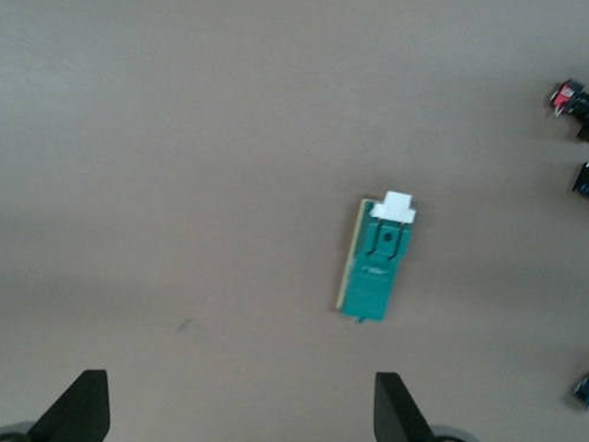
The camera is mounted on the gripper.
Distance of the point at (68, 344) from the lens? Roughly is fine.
48 cm.
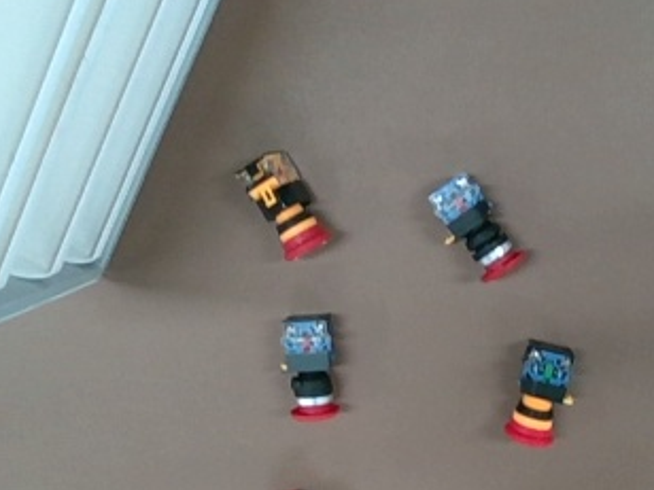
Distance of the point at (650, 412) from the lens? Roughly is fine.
61 cm.
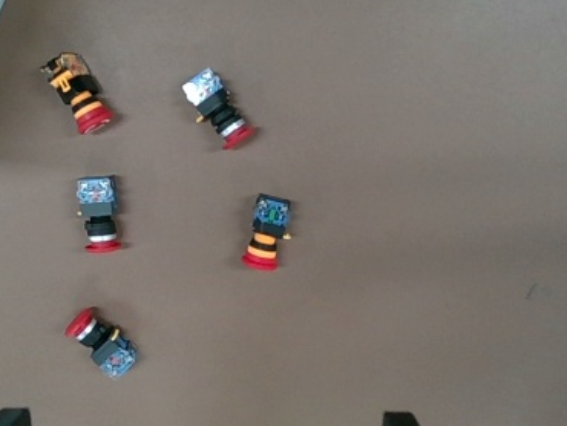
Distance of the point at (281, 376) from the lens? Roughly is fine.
68 cm.
